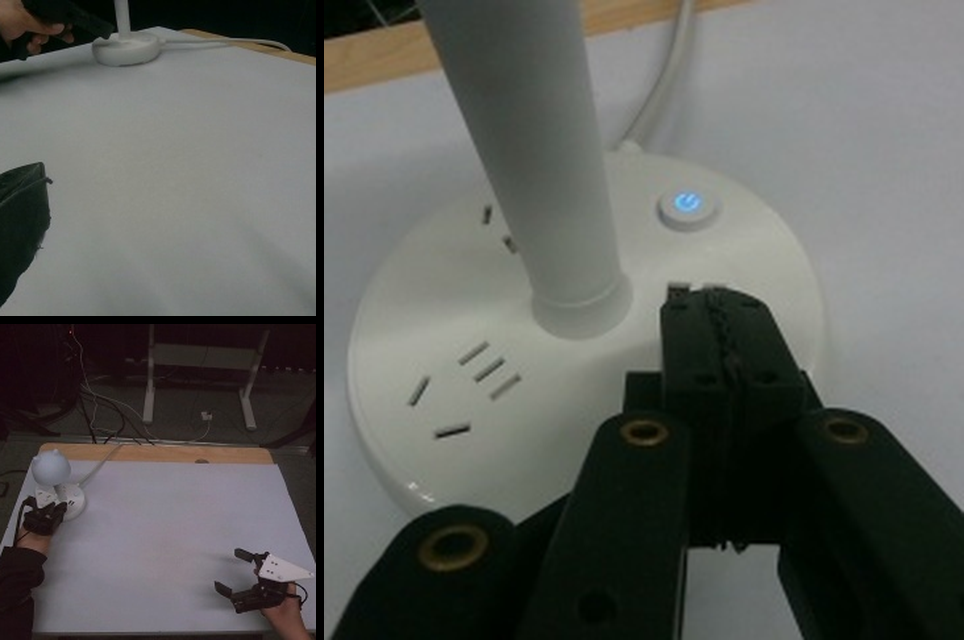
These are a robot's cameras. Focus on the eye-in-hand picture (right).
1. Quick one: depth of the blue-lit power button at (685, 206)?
approximately 15.6 centimetres
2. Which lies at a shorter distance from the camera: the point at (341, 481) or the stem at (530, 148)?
the stem at (530, 148)
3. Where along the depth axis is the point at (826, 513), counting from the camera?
approximately 6.4 centimetres
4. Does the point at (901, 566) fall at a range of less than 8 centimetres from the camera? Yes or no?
yes
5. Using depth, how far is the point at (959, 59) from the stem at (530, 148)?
approximately 22.4 centimetres
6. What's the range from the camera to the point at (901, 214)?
approximately 19.1 centimetres
